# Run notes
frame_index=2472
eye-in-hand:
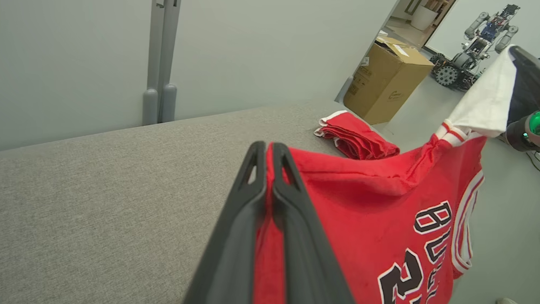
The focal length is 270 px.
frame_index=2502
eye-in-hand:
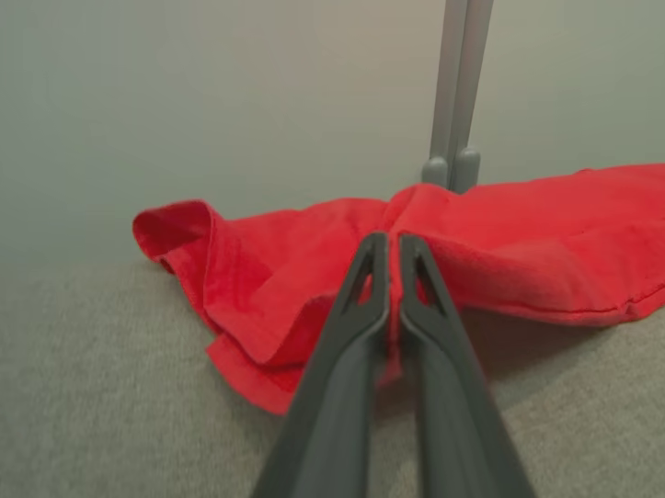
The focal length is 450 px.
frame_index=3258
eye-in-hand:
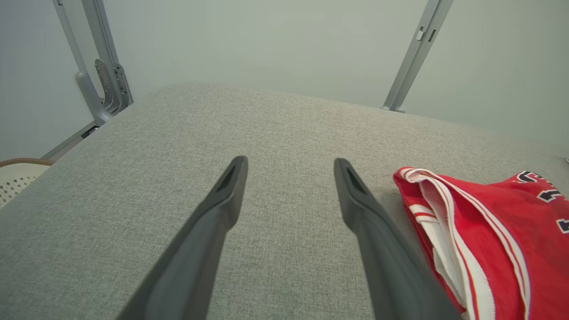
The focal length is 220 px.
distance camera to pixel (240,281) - 16.4 cm
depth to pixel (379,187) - 24.8 cm
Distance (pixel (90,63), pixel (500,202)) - 99.0 cm
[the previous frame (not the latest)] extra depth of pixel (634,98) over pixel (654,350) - 43.3 cm
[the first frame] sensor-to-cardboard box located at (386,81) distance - 112.7 cm
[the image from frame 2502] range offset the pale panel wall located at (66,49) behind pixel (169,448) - 26.0 cm
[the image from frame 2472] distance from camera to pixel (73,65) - 53.8 cm
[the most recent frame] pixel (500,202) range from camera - 19.9 cm
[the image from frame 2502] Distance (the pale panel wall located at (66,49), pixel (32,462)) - 40.0 cm
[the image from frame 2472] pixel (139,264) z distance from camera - 27.8 cm
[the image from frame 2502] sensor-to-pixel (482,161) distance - 63.9 cm
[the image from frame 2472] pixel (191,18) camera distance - 63.9 cm
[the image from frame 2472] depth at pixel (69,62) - 52.9 cm
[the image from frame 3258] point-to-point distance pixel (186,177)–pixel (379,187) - 21.5 cm
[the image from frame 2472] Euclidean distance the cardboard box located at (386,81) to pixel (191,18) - 85.1 cm
